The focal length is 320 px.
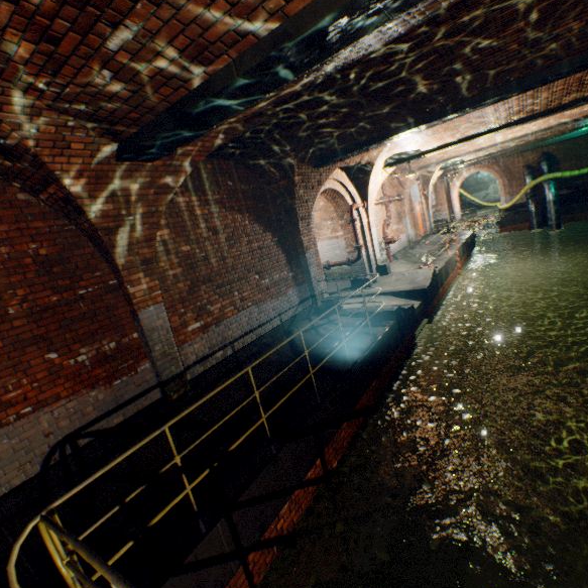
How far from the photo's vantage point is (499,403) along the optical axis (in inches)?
460

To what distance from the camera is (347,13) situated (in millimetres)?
2365

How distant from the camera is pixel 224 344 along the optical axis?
22.4 feet

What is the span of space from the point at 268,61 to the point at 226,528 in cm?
475

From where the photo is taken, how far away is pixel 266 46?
8.74 feet

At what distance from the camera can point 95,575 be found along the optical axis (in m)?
2.71

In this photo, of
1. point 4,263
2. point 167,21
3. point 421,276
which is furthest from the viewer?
point 421,276

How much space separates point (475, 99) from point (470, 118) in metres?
3.70

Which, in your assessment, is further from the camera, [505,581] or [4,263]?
[505,581]

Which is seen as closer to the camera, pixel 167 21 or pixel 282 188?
pixel 167 21

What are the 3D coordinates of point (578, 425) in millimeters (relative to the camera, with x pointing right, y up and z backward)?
(9261, -4262, -10184)

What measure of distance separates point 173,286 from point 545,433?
1200cm

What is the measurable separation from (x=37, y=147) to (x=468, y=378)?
1471 cm

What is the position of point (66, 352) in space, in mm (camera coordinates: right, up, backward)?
(-3165, -815, -4610)

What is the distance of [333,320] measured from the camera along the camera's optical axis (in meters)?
9.08

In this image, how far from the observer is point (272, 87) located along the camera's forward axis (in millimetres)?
3252

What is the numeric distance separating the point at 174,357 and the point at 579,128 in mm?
21317

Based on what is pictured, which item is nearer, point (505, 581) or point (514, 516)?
point (505, 581)

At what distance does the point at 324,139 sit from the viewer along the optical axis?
700cm

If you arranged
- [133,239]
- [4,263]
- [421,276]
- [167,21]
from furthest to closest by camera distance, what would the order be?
[421,276]
[133,239]
[4,263]
[167,21]

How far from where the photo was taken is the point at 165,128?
11.9ft

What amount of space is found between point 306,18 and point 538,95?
352 inches

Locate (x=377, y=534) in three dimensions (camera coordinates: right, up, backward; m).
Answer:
(1.76, -5.03, -6.71)
